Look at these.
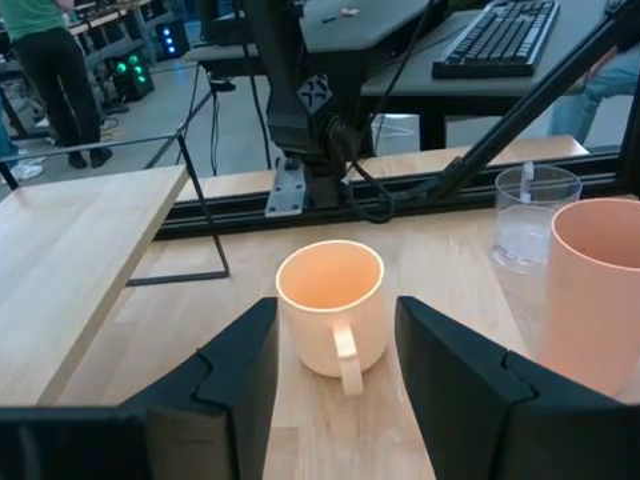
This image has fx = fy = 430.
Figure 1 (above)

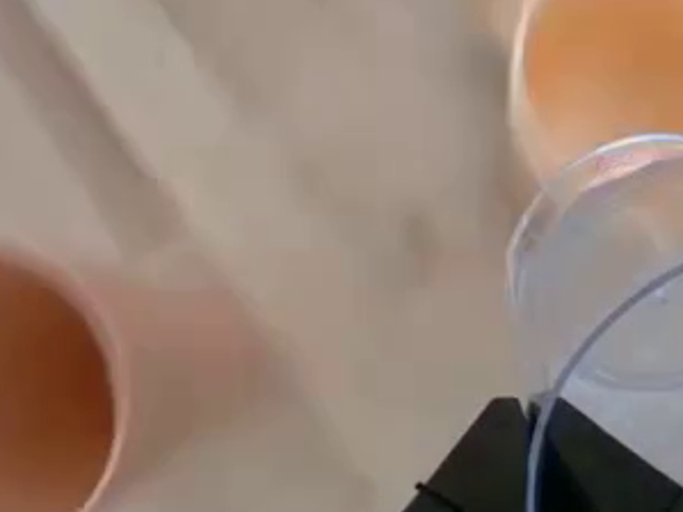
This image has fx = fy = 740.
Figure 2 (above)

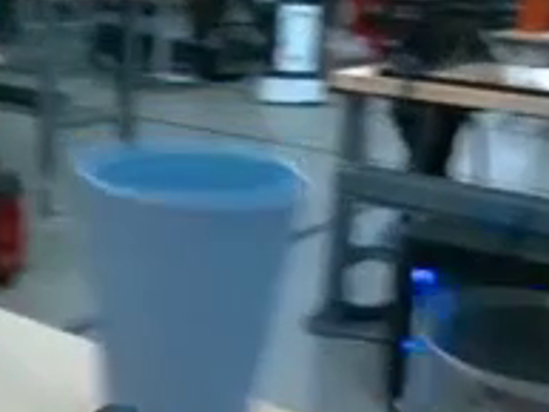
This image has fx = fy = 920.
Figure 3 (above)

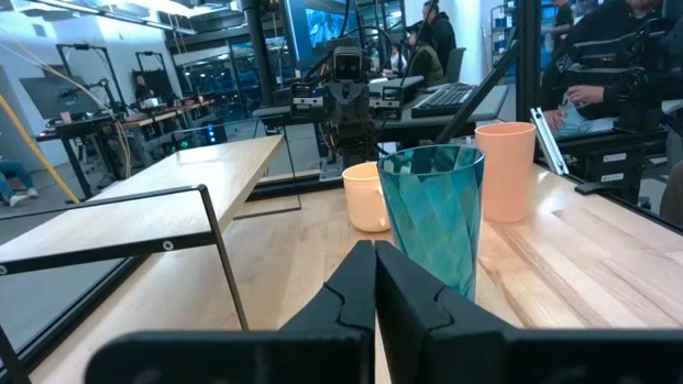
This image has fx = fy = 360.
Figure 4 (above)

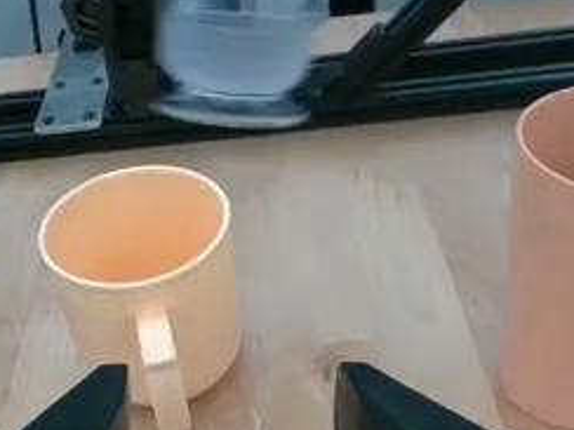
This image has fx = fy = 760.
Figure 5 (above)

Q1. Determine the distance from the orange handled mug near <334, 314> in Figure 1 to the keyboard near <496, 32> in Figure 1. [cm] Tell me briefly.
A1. approx 73.9 centimeters

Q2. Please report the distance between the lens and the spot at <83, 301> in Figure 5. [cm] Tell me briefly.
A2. Roughly 31.0 centimeters from the viewpoint.

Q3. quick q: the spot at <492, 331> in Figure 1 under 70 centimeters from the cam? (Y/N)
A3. Y

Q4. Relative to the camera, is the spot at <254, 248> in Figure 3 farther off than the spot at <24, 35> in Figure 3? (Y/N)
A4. N

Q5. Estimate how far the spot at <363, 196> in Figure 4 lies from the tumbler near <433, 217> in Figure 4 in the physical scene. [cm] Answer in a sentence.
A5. My estimate is 23.8 centimeters.

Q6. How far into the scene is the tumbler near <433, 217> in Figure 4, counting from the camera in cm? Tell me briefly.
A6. Close to 27.8 centimeters.

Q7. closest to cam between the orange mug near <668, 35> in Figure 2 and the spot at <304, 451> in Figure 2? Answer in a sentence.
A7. The orange mug near <668, 35> in Figure 2 is closest.

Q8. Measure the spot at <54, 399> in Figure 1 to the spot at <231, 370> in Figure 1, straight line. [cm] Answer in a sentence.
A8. I'd say 20.5 centimeters.

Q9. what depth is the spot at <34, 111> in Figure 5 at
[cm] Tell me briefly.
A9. Estimated at 57.4 centimeters.

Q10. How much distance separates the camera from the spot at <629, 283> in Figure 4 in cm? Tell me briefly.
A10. 34.2 centimeters.

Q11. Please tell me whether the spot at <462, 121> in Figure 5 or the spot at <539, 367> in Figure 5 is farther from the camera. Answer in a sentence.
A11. The spot at <462, 121> in Figure 5 is further.

